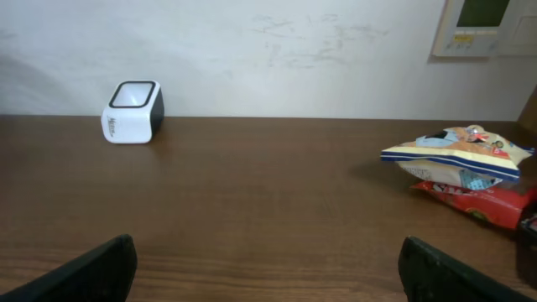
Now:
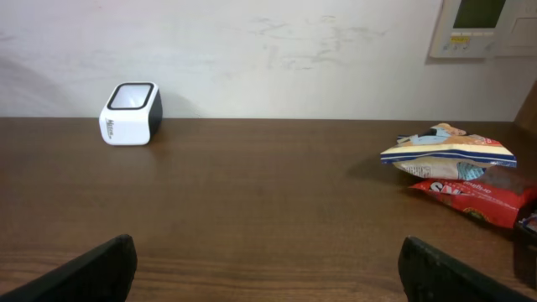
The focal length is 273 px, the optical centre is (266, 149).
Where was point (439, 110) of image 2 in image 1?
[441, 109]
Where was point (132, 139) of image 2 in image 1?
[133, 137]
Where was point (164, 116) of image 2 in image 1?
[166, 114]
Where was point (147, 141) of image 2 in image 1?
[148, 139]
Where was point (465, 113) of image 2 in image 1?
[467, 113]
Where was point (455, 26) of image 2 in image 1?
[458, 25]
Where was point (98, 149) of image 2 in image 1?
[101, 148]
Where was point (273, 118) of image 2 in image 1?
[275, 117]
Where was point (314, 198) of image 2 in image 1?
[315, 197]
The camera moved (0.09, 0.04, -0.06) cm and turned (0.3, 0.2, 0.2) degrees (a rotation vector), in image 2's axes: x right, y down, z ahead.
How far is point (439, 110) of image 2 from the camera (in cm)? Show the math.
Same point in image 1: (441, 109)
Lens distortion: small
Corrected for the turn = (441, 109) rotated by (-0.3, -0.2, -0.2) degrees = (439, 110)
Shift in x = 439 − 439 = 0 px, too small to triangulate
Depth by eye ≈ 60.9 cm
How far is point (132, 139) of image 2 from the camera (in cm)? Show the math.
Same point in image 1: (133, 137)
Lens distortion: small
Corrected for the turn = (133, 137) rotated by (-0.3, -0.2, -0.2) degrees = (132, 139)
Shift in x = 132 − 132 = 0 px, too small to triangulate
Depth by eye ≈ 50.6 cm
